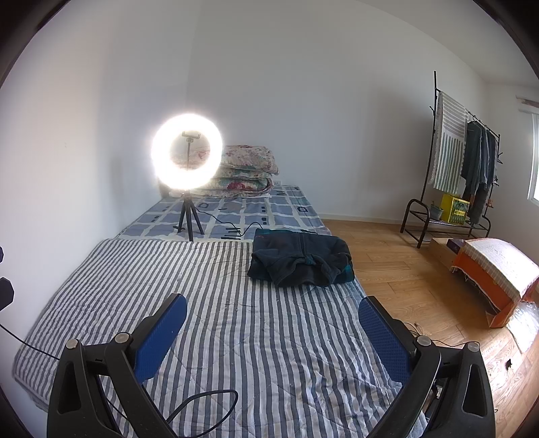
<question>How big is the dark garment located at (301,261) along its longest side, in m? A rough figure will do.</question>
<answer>Around 0.31 meters, longest side.</answer>
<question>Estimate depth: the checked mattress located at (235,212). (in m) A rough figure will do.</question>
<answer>Depth: 1.11 meters.</answer>
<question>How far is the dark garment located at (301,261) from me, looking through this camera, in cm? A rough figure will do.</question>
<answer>It's roughly 58 centimeters from the lens.</answer>
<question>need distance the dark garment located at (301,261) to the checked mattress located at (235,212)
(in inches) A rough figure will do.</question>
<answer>Looks like 25 inches.</answer>
